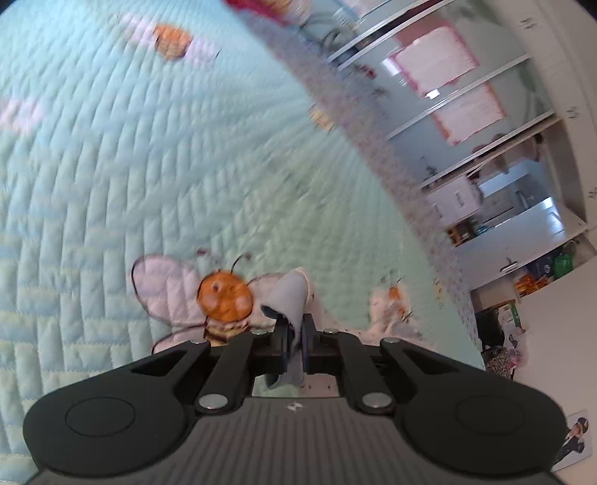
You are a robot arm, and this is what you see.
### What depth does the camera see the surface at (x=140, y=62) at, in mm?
approx. 239mm

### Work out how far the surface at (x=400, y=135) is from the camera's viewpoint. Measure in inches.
approx. 80.2in

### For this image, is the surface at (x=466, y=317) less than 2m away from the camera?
yes

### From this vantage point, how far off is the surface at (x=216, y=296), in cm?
approx. 21.0cm

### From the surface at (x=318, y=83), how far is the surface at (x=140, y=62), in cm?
approx. 73.3cm

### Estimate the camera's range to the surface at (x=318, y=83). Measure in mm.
approx. 824mm

